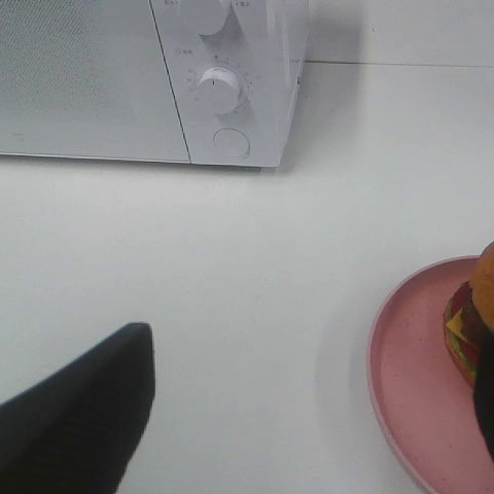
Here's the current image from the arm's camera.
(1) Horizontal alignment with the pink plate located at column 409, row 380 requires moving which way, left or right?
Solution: right
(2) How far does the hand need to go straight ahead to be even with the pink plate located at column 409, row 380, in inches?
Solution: 8.2
